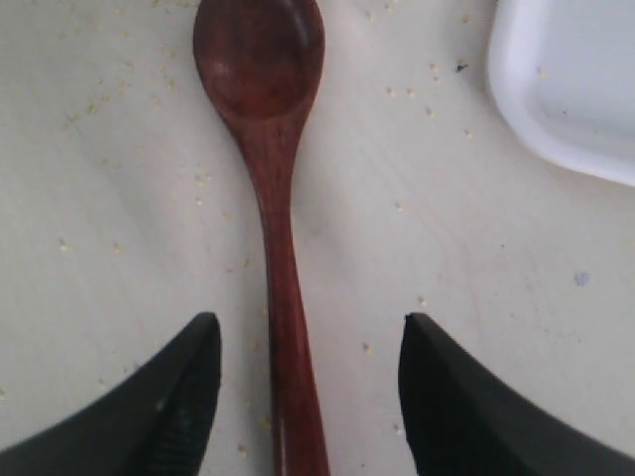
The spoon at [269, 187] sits 14.8 cm from the camera.
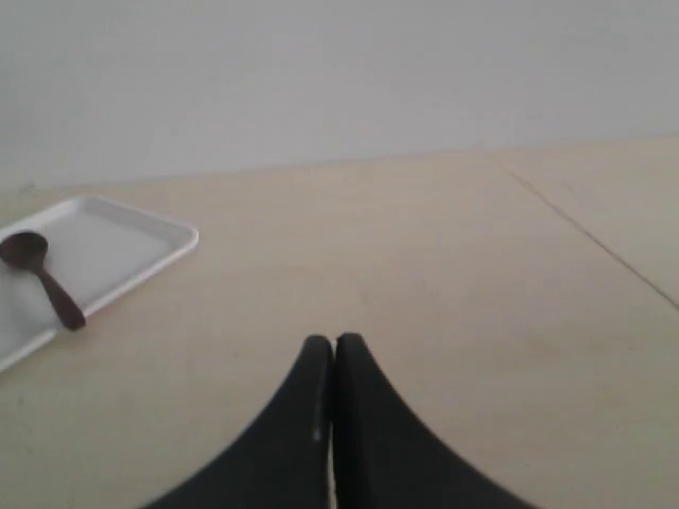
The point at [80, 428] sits 33.0 cm from the camera.
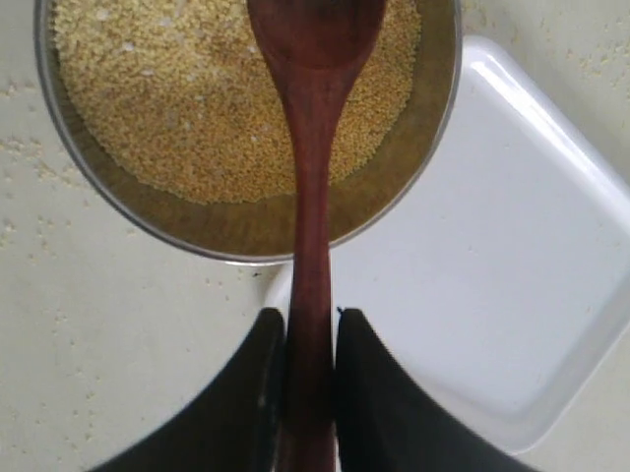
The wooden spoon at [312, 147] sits 12.4 cm from the camera.
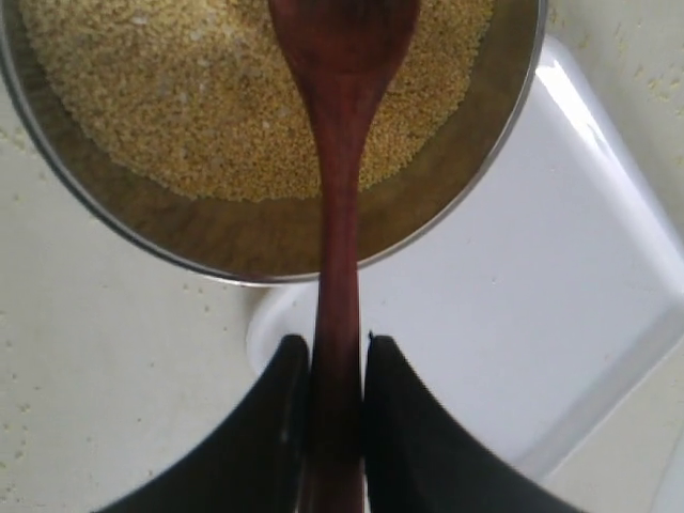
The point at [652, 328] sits 34.8 cm from the camera.
